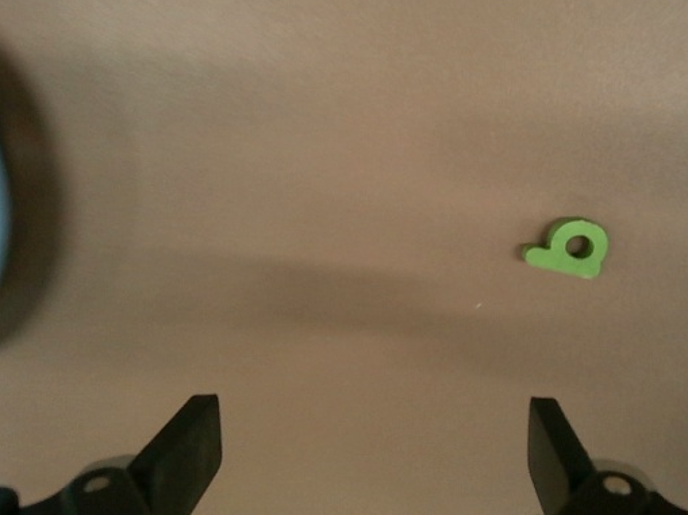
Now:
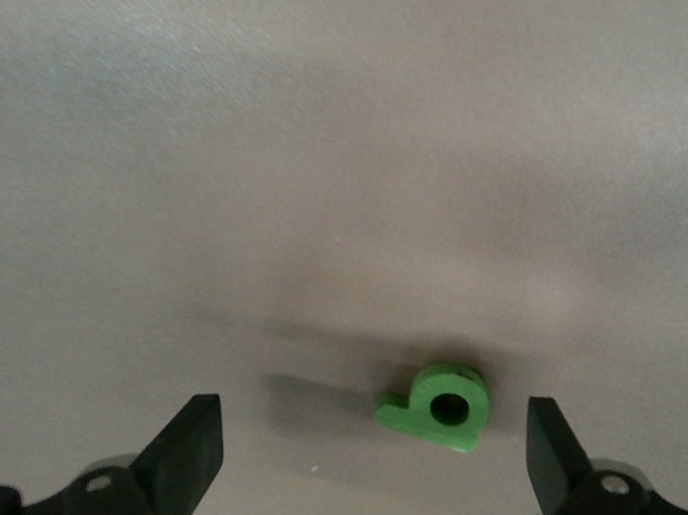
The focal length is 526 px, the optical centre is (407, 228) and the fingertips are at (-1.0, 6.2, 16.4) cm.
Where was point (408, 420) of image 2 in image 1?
[549, 258]
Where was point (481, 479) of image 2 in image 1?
[601, 300]
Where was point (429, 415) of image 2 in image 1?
[564, 252]
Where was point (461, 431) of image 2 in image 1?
[588, 263]
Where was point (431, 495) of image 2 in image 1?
[565, 315]
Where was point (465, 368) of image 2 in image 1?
[587, 218]
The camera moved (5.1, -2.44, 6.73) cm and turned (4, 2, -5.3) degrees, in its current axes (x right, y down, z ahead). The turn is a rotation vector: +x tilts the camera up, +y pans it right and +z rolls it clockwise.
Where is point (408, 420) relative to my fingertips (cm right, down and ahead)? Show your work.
Same point in image 1: (549, 258)
Lens distortion: small
Without the rotation = (549, 258) rotated by (-4, -2, 5.3) degrees = (525, 307)
Shift in x = 525 - 408 = 117 px
Pixels from centre = 525 - 407 = 118 px
Depth = (focal length * move right - pixels from centre * move ahead) / shift = (526 * 5.1 - 118 * 6.73) / 117 = (2682.6 - 794.14) / 117 = 1888.46 / 117 = 16.1 cm
Right of the camera = (x - centre x) * depth / focal length = (408 - 407) * 16.1 / 526 = 0.0 cm
Down from the camera = (y - centre y) * depth / focal length = (420 - 228) * 16.1 / 526 = 5.9 cm
From the fingertips = (right, down, depth) - fingertips = (0.0, 5.9, 16.1) - (-1.0, 6.2, 16.4) = (1.0, -0.3, -0.3) cm
If I closed now, would that point be between the fingertips? yes
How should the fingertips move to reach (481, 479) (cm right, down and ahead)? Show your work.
Same point in image 1: (601, 300)
Lens distortion: small
Without the rotation = (601, 300) rotated by (-4, -2, 5.3) degrees = (574, 354)
Shift in y = 354 - 479 = -125 px
Pixels from centre = 354 - 228 = 126 px
Depth = (focal length * move down - pixels from centre * move ahead) / shift = (526 * (-2.44) - 126 * 6.73) / (-125) = (-1283.44 - 847.98) / (-125) = -2131.42 / (-125) = 17.1 cm
Right of the camera = (x - centre x) * depth / focal length = (481 - 407) * 17.1 / 526 = 2.4 cm
Down from the camera = (y - centre y) * depth / focal length = (479 - 228) * 17.1 / 526 = 8.2 cm
From the fingertips = (right, down, depth) - fingertips = (2.4, 8.2, 17.1) - (-1.0, 6.2, 16.4) = (3.4, 2.0, 0.7) cm
If I closed now, would that point be between the fingertips? no
